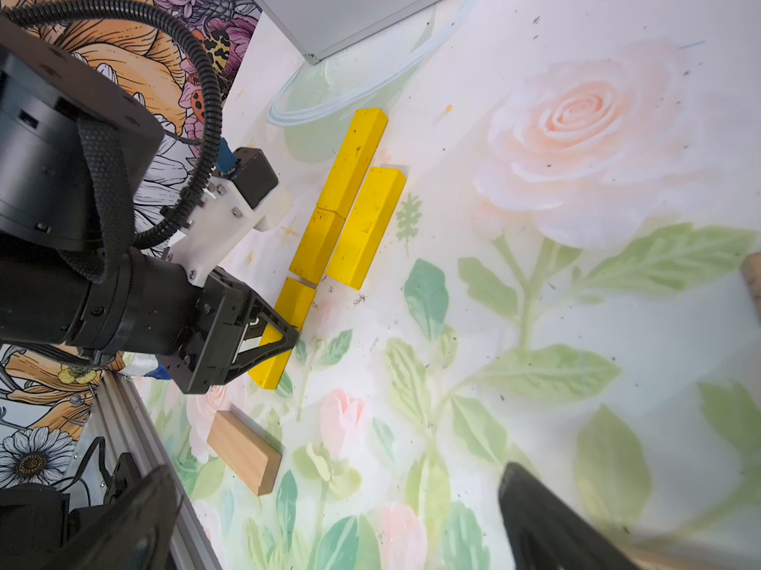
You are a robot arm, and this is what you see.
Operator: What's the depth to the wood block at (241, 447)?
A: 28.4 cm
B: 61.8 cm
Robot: A: 28.4 cm
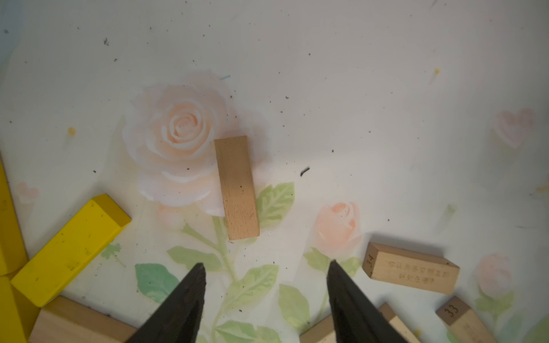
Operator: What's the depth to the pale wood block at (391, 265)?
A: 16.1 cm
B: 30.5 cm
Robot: A: 16.1 cm
